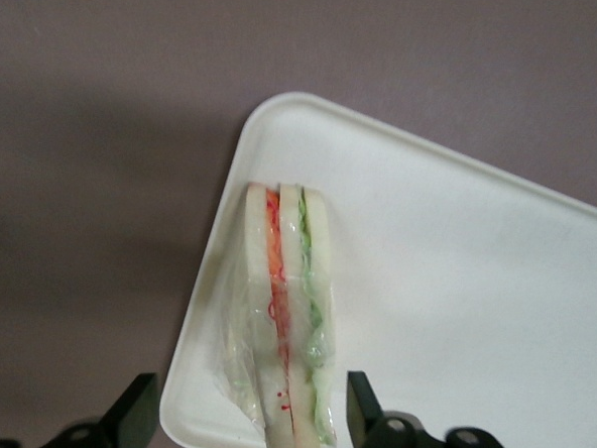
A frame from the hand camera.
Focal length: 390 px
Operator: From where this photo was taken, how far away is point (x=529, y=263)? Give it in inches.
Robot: 10.4 inches
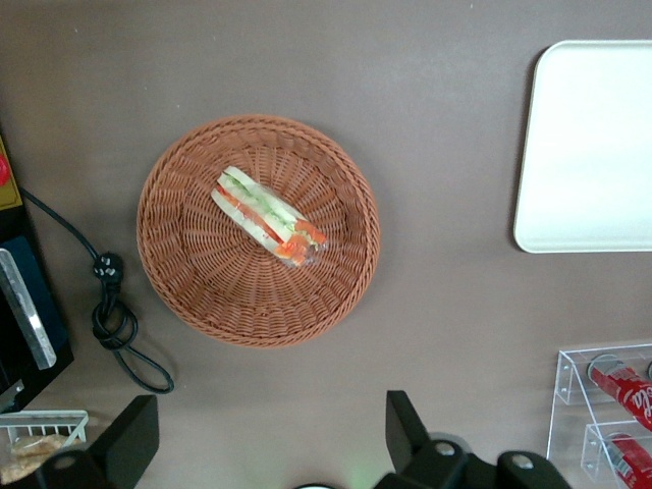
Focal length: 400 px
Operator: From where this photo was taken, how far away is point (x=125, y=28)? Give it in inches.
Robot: 17.0 inches
